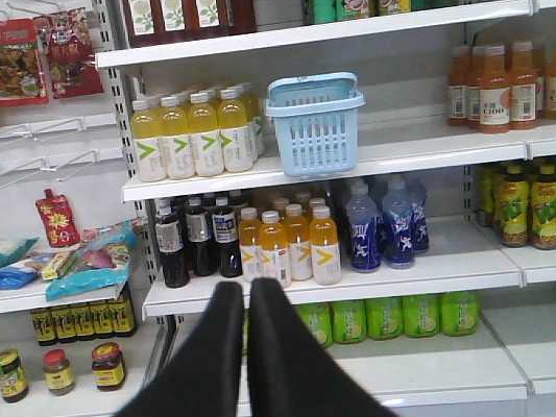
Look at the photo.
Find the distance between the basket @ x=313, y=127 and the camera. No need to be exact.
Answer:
Estimated at 1.0 metres.
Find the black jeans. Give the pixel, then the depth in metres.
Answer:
I'd need a view that shows the black jeans, and this one doesn't.
